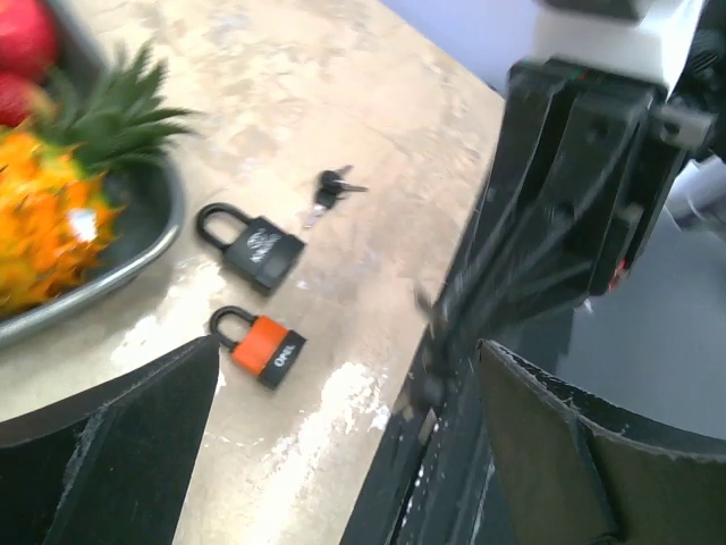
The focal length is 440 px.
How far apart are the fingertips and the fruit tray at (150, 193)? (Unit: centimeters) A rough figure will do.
26 centimeters

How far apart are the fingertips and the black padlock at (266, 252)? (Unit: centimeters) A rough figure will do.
23 centimeters

